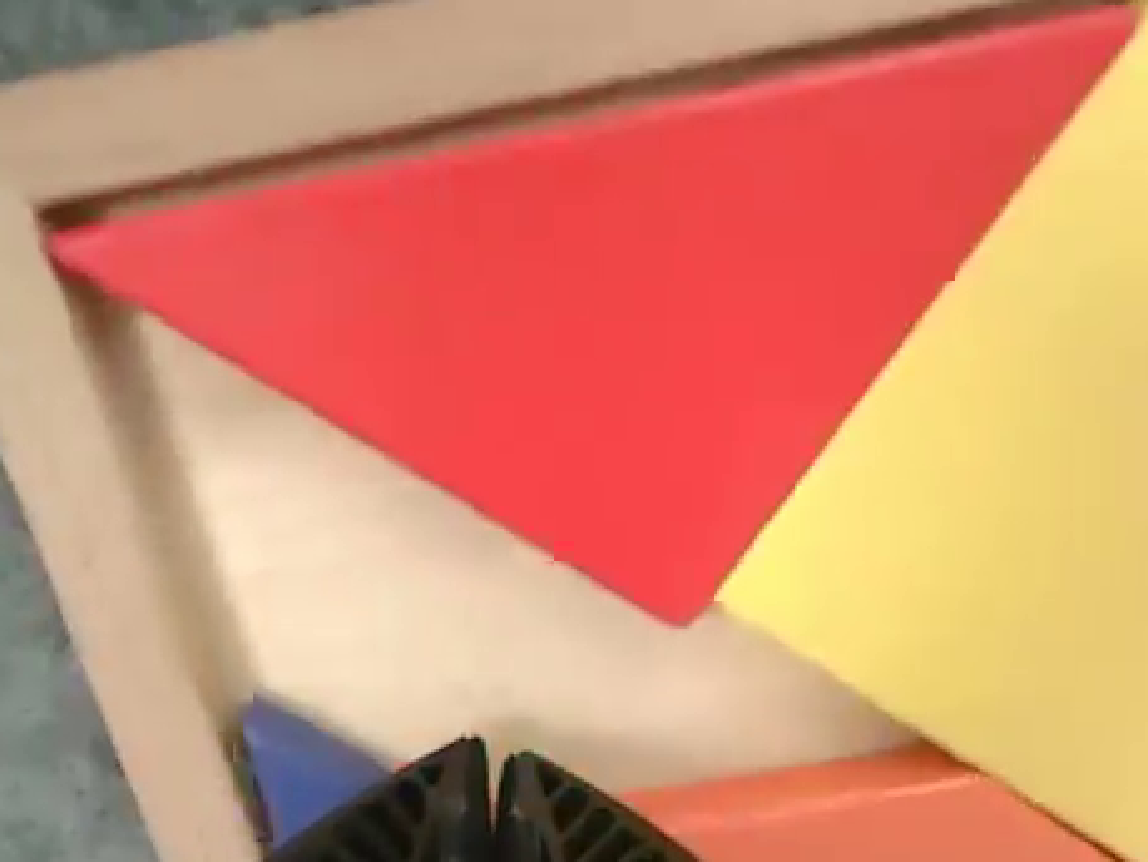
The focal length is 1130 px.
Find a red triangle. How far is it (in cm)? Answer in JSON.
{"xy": [607, 324], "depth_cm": 10.5}
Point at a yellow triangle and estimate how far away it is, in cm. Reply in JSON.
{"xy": [973, 557], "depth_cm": 11.5}
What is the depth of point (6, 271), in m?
0.103
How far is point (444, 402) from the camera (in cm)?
10.6
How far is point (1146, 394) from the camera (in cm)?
11.0
